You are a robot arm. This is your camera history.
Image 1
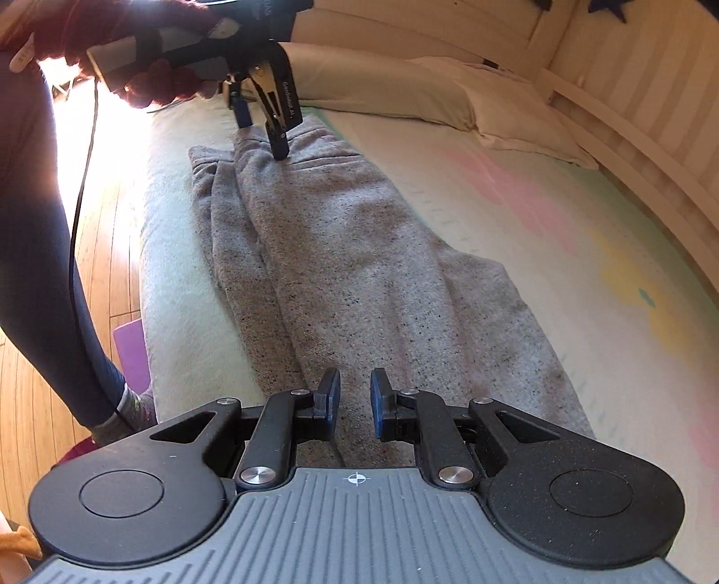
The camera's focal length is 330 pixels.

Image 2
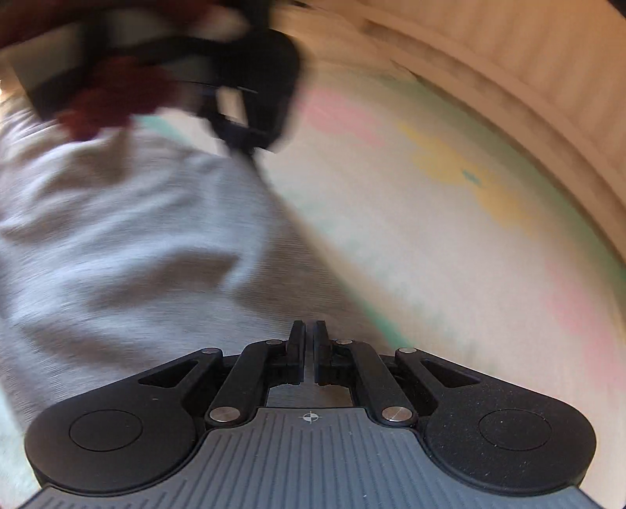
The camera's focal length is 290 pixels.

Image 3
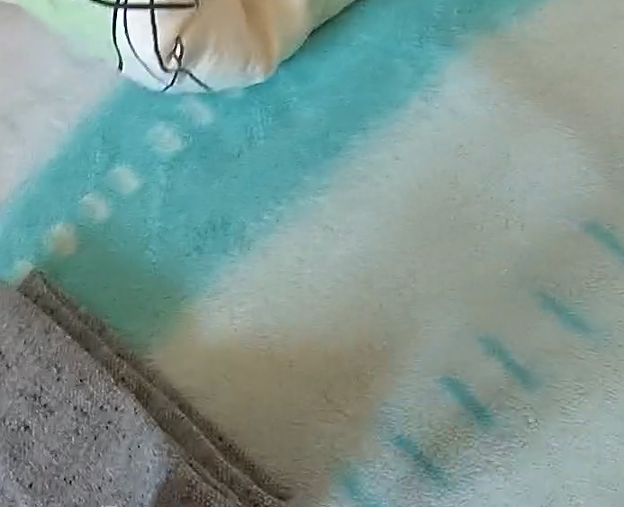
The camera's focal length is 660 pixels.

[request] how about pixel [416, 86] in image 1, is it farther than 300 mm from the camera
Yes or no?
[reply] yes
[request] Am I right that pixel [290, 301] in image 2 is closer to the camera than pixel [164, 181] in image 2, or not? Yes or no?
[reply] yes
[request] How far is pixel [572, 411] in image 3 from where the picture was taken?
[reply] 183 mm
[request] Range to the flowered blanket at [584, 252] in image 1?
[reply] 469 mm
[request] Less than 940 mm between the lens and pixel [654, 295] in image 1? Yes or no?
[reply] yes
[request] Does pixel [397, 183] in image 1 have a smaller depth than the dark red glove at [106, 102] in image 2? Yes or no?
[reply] no
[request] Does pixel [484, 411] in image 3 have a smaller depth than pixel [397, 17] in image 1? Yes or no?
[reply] yes
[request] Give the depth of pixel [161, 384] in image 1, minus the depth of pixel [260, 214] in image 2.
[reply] -58 mm
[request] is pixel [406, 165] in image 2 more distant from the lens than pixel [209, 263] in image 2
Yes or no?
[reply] yes
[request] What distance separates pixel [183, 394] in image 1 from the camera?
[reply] 174 mm
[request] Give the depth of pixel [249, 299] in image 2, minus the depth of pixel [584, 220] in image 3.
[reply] -42 mm
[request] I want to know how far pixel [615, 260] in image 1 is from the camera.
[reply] 497 mm
